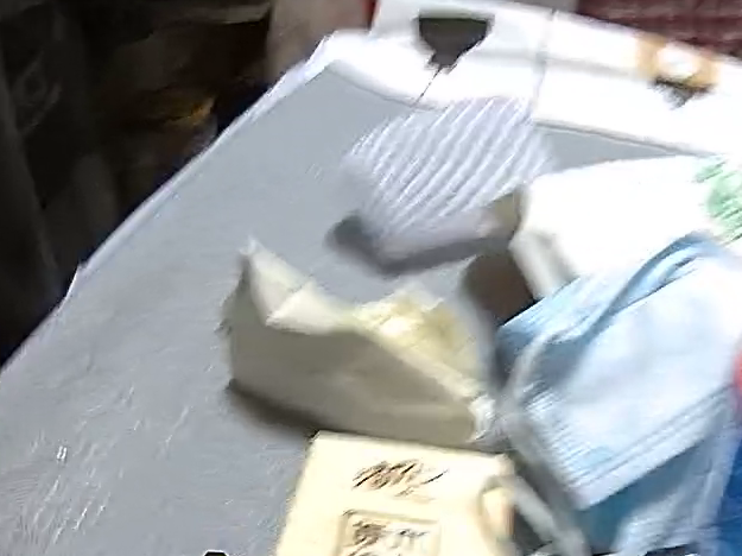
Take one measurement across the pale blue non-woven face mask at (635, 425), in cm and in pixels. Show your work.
Actual span ≈ 6.4 cm
Endpoints: (498, 425), (735, 425)
Apparent span = 735 - 498 = 237 px
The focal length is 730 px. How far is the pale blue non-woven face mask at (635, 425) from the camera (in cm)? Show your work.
Depth = focal length * actual span / apparent span = 730 * 6.4 / 237 = 19.7 cm
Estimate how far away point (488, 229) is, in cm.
29.7
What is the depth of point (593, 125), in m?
0.42
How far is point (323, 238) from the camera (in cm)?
29.8
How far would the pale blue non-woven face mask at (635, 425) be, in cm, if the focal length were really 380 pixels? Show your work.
Depth = focal length * actual span / apparent span = 380 * 6.4 / 237 = 10.3 cm
